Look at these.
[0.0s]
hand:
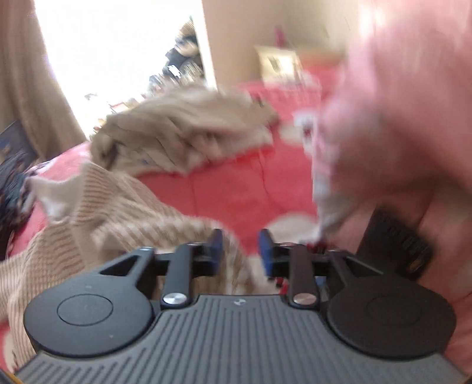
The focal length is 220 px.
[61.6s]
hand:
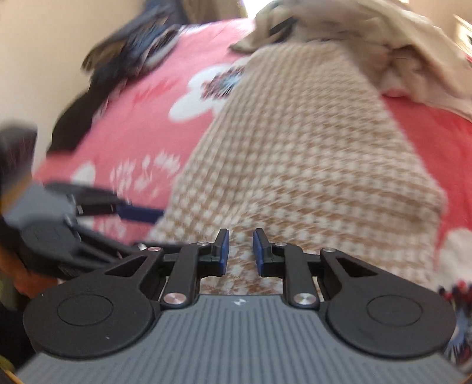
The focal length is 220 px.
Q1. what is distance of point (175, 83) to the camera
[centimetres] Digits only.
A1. 44.7

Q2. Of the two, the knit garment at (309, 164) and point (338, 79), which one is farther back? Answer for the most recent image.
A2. point (338, 79)

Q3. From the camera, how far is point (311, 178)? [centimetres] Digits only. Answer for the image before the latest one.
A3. 42.4

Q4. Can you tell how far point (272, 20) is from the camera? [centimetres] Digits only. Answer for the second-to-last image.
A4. 153.7

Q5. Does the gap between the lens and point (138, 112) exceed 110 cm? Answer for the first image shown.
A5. No.

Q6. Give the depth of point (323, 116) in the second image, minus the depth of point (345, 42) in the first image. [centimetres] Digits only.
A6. -92.8

